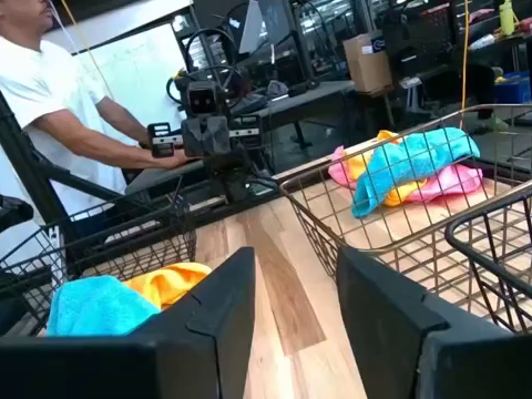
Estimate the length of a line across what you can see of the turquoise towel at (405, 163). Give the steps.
Real size: about 16.0 cm
Edges: (357, 189), (464, 133)
Size in pixels = sqrt((464 - 357)^2 + (189 - 133)^2) = 121 px
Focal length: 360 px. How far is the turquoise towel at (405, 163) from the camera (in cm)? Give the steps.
Distance = focal length * real size / size in pixels = 360 * 16.0 / 121 = 47.6 cm
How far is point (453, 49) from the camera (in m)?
2.35
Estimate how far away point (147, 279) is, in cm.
49.0
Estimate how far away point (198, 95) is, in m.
0.58
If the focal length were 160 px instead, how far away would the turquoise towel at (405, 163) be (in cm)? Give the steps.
Distance = focal length * real size / size in pixels = 160 * 16.0 / 121 = 21.2 cm
